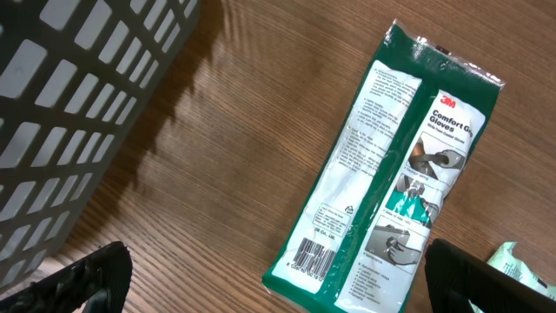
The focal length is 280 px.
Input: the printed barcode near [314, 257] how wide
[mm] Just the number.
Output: 35
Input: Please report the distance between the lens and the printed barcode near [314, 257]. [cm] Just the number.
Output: 27.0
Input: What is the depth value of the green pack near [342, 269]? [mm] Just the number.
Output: 272
